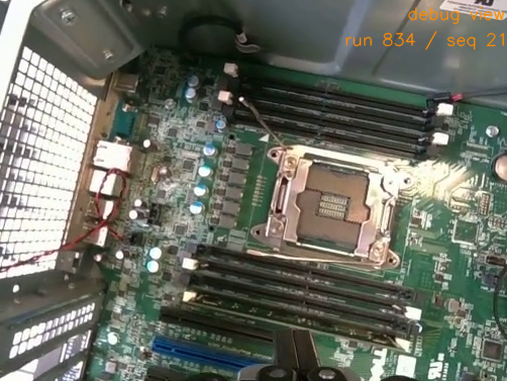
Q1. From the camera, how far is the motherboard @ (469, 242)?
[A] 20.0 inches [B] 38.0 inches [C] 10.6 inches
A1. [C]

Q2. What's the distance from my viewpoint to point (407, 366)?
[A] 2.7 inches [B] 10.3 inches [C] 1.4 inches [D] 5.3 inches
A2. [B]

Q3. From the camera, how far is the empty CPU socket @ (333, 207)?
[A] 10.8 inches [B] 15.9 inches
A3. [A]

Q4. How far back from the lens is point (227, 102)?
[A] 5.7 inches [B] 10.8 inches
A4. [B]

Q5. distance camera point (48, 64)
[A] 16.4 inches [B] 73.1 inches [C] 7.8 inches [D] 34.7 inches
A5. [C]

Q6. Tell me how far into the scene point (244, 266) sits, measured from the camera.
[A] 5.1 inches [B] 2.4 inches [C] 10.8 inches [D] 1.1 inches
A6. [C]

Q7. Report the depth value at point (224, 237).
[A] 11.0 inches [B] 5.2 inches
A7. [A]

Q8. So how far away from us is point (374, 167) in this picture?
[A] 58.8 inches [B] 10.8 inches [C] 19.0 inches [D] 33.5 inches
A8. [B]

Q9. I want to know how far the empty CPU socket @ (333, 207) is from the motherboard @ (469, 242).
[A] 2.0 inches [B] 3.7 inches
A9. [B]

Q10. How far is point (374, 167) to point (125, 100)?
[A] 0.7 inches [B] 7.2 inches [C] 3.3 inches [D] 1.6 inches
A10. [B]

